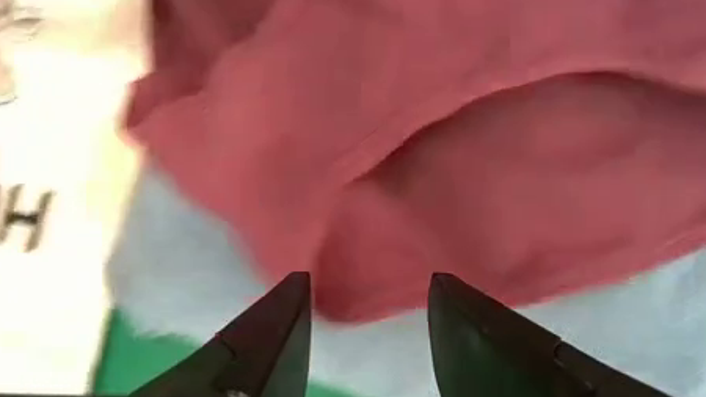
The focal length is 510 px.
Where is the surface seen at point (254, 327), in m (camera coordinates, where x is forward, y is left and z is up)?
(0.076, 0.015, -0.020)

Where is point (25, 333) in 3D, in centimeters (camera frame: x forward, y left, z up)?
(22.6, 15.6, -6.4)

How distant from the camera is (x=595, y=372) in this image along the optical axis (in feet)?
0.22

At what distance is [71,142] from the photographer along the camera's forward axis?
0.24 metres

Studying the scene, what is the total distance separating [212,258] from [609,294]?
13.1 centimetres

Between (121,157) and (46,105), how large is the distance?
0.05m

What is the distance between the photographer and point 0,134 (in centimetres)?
24.4

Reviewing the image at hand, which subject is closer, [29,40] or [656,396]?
[656,396]

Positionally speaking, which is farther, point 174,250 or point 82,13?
point 82,13

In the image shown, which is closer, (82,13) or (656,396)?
(656,396)

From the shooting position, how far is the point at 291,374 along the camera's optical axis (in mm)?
77

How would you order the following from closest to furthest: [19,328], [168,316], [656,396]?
[656,396]
[168,316]
[19,328]

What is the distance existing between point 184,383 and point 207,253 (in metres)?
0.12

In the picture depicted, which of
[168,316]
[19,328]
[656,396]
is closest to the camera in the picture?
[656,396]

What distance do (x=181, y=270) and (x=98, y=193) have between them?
0.314 ft

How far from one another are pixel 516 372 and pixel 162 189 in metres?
0.14

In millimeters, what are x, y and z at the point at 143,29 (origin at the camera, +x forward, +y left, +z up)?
(242, 103, 83)

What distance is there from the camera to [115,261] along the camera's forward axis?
17.6 centimetres

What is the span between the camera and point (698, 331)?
0.17m

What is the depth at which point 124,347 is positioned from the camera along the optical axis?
0.23 m

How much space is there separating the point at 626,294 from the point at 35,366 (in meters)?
0.25

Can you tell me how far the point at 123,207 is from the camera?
9.18 inches

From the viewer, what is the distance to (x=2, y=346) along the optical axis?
22.5cm
